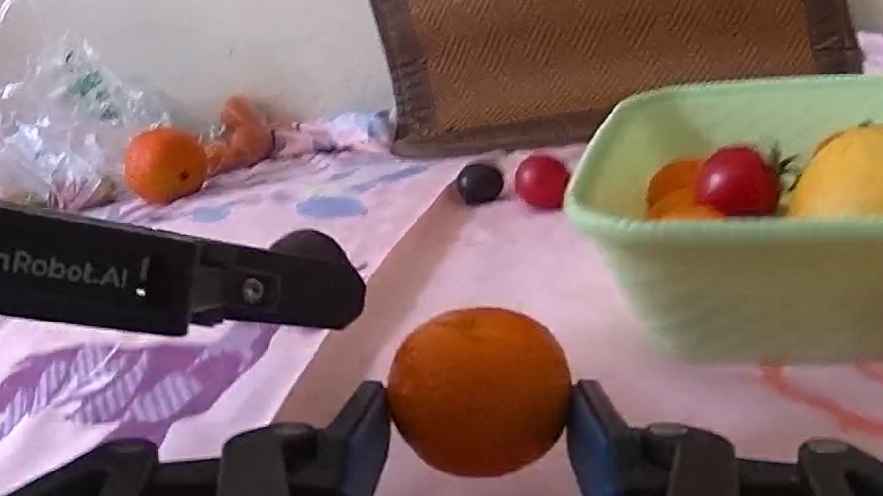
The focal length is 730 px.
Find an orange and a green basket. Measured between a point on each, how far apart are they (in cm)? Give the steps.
Orange: pixel (478, 381), depth ≈ 12.4 cm
Green basket: pixel (783, 288), depth ≈ 18.8 cm
Gap in the image plane ≈ 8.4 cm
Depth gap = 18.8 - 12.4 = 6.4 cm
Total distance = √(gap in the image plane² + depth gap²) = √(8.4² + 6.4²) = 10.6 cm
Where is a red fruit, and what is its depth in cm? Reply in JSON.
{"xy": [739, 182], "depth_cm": 22.2}
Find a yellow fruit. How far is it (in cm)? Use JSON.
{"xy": [875, 169], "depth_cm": 18.6}
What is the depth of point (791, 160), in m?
0.317
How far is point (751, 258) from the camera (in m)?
0.184
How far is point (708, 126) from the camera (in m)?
0.331
